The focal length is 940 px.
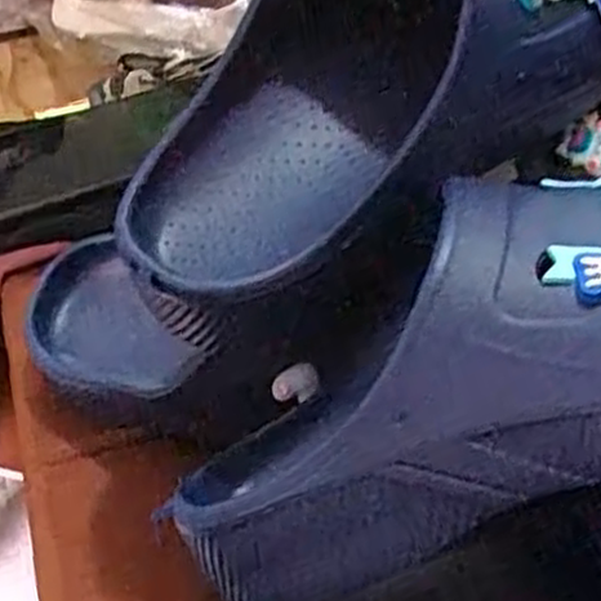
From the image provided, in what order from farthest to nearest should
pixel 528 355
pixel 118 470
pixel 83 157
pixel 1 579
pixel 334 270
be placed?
pixel 1 579, pixel 83 157, pixel 118 470, pixel 334 270, pixel 528 355

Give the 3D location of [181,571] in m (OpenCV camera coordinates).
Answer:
(-0.055, 0.123, 0.429)

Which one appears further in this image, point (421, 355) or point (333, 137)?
point (333, 137)

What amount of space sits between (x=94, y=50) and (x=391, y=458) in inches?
18.82

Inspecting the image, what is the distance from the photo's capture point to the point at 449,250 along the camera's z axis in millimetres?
298

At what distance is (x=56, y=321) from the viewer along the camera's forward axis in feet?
1.609

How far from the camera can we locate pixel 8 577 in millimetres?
1124

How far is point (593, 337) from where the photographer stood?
0.277 meters

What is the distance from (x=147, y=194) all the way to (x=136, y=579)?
0.181 m

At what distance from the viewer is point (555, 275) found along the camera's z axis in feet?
0.937

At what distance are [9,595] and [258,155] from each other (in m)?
0.896

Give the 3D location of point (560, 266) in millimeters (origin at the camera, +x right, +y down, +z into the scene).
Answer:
(77, -10, 286)

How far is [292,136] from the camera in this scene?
0.382 metres

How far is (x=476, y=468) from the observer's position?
28.9 cm

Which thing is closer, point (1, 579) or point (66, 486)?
point (66, 486)

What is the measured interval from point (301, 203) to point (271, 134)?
0.032 m

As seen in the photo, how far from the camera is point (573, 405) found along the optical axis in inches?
10.97

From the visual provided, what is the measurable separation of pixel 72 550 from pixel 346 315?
172mm

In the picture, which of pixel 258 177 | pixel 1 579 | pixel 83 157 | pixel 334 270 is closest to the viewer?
pixel 258 177

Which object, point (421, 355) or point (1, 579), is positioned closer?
point (421, 355)

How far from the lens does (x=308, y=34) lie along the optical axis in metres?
0.377

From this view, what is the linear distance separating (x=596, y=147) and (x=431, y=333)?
0.547ft

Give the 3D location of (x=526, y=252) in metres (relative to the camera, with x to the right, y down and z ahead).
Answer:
(0.069, -0.015, 0.295)
